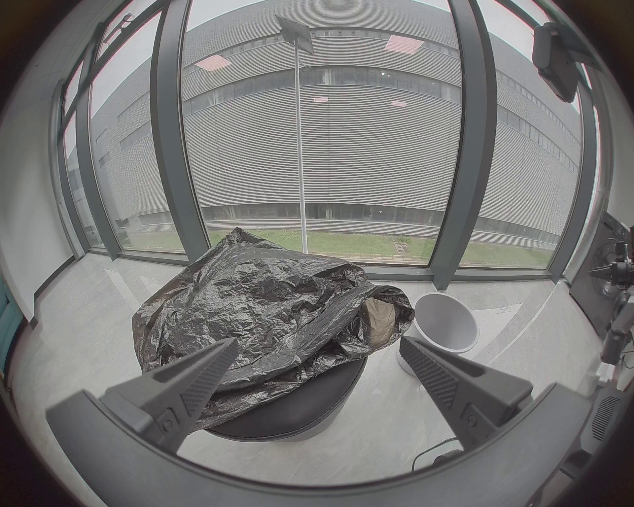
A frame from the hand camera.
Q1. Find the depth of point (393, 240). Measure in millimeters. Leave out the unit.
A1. 830

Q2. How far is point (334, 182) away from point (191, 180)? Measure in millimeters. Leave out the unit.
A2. 740

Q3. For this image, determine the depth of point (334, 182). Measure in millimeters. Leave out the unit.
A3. 707

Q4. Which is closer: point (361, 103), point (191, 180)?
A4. point (361, 103)

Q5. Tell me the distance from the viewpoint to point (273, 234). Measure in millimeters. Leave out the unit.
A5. 868

